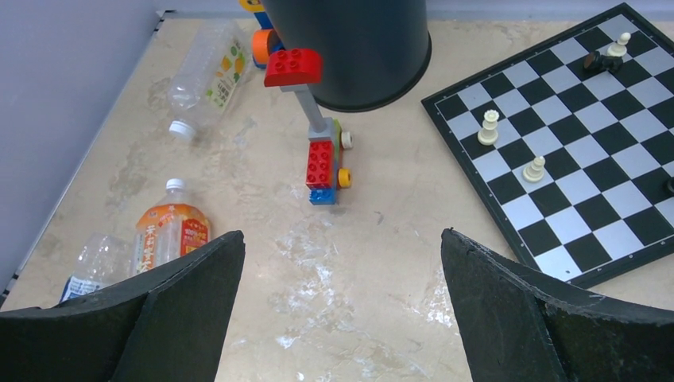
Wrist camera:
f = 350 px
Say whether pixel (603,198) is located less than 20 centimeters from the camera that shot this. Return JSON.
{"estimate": false}
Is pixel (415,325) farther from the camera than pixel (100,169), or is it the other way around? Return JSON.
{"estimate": "pixel (100,169)"}
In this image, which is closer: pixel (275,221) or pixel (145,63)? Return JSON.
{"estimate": "pixel (275,221)"}
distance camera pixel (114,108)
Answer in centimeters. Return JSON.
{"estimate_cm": 73}
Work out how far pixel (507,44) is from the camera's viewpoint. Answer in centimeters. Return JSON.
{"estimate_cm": 53}
